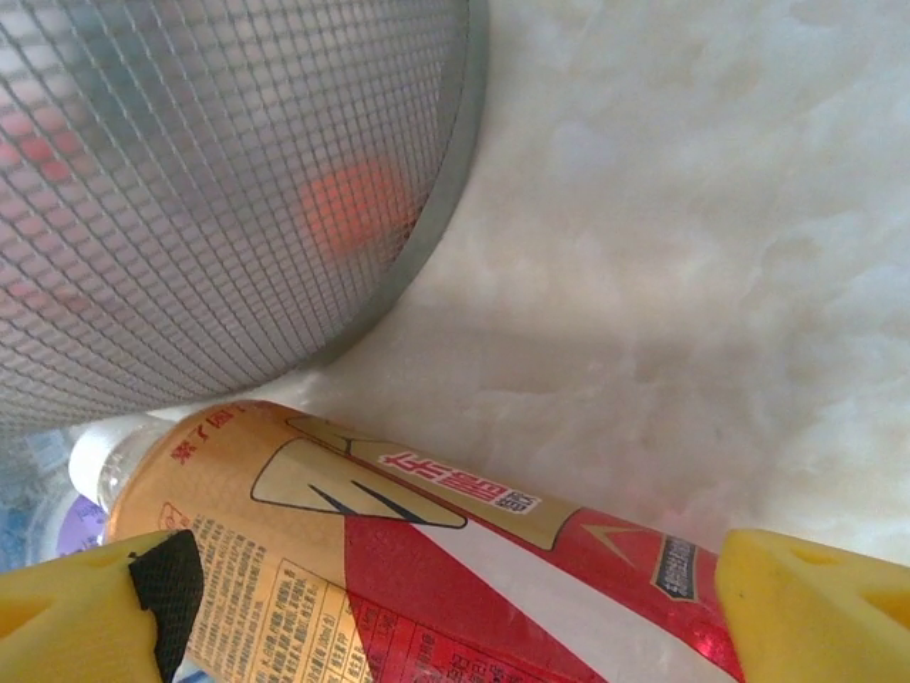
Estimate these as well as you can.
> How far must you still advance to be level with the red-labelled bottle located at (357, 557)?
That'd be 1.1 centimetres.
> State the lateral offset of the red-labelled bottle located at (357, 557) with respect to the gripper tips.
1.9 centimetres left, more or less.
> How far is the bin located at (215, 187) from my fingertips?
My estimate: 7.6 centimetres.
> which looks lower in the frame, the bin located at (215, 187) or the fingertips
The fingertips are lower in the frame.
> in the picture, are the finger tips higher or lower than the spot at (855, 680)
The finger tips are higher in the picture.
